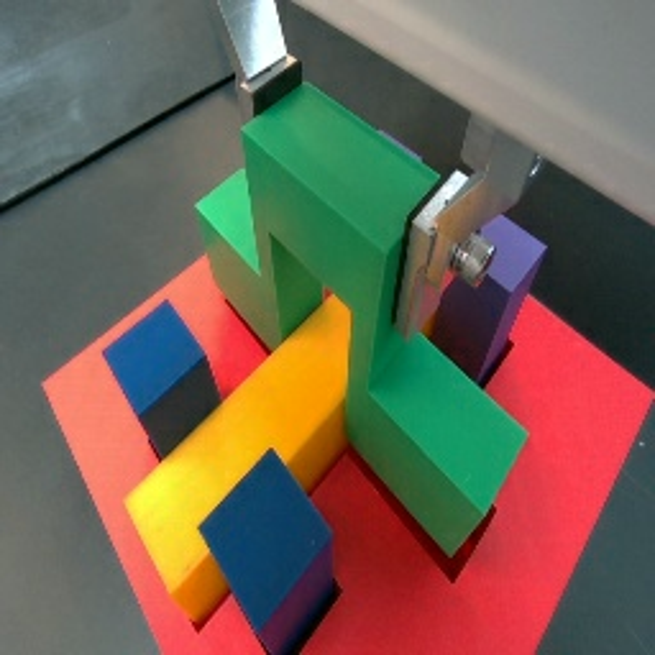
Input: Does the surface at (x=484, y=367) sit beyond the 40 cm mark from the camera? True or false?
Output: False.
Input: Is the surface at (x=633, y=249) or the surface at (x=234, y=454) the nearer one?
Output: The surface at (x=234, y=454).
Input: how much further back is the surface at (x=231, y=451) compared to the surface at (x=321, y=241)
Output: 3 cm.
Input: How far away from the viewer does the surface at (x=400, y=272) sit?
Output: 12 cm.
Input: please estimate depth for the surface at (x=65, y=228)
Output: 35 cm.
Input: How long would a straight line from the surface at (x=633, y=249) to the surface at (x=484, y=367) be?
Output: 13 cm.
